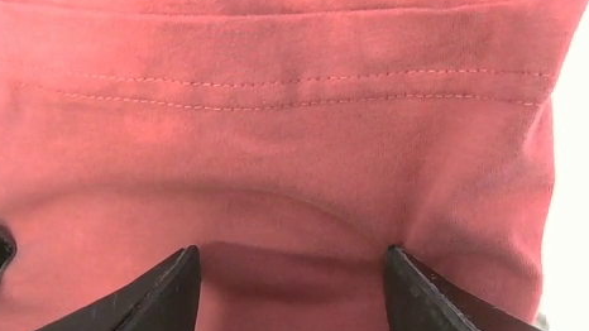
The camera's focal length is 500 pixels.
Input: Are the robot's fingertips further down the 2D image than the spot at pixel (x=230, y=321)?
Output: No.
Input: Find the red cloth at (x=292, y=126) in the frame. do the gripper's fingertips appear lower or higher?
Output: Lower.
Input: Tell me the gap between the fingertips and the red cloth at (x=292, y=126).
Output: 0.040 m.
